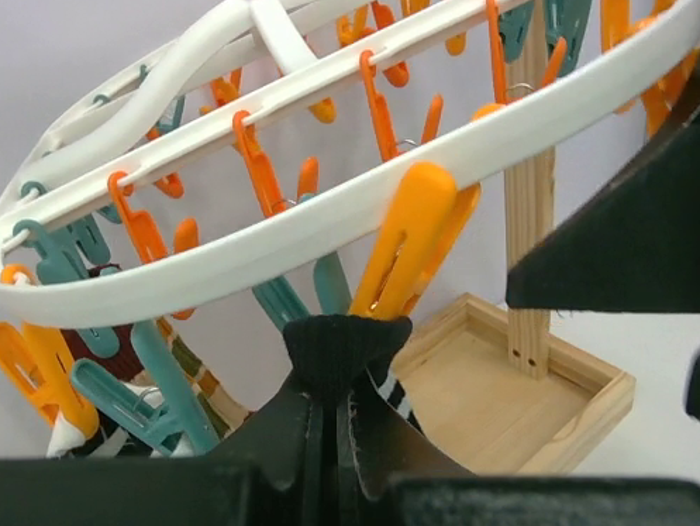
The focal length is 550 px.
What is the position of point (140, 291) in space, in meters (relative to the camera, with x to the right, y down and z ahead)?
(-0.059, 0.008, 0.152)

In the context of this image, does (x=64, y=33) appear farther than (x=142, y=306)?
Yes

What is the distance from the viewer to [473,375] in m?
0.680

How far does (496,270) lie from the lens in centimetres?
74.9

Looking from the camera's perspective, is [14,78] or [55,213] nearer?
[55,213]

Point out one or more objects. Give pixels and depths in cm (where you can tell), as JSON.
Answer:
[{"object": "orange peg", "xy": [411, 243]}, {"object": "cuff", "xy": [341, 346], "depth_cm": 11.5}]

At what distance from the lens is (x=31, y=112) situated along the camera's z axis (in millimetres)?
427

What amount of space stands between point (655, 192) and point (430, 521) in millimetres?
174

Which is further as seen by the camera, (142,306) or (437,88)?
(437,88)

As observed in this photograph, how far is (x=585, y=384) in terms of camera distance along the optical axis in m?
0.613

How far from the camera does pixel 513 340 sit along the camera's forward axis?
26.08 inches

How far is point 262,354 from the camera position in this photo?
2.086 ft

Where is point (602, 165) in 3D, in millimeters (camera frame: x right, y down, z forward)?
(350, -134, 785)

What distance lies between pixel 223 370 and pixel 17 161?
302mm

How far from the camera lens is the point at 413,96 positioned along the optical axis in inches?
23.30

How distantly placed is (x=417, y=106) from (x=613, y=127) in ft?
1.086

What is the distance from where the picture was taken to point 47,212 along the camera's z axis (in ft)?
0.684

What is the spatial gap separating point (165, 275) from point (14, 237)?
0.095 metres
